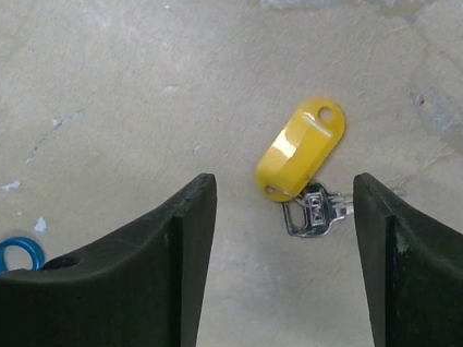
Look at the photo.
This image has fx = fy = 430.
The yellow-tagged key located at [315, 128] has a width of 2 cm.
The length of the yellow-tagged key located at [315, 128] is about 5 cm.
